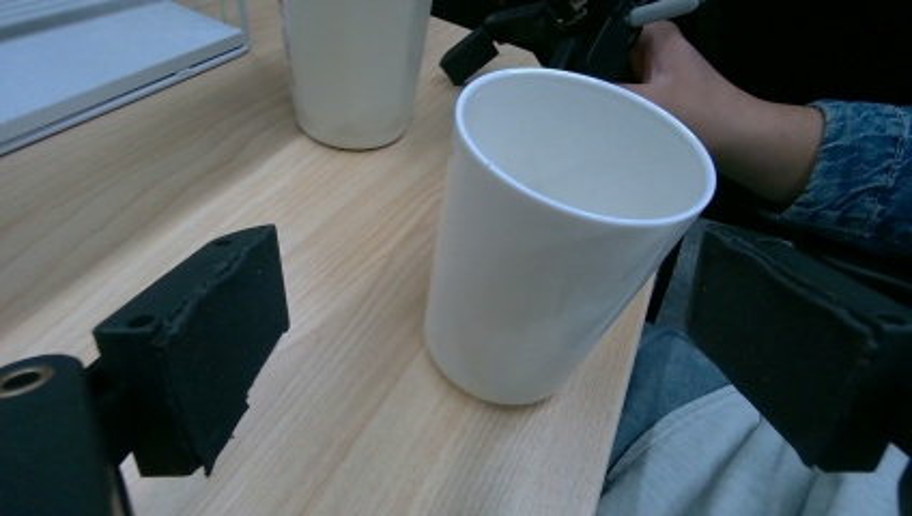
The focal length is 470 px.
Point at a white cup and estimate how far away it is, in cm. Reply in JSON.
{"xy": [581, 177], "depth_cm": 16.5}
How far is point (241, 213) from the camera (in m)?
0.227
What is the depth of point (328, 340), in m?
0.188
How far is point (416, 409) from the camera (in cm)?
17.4
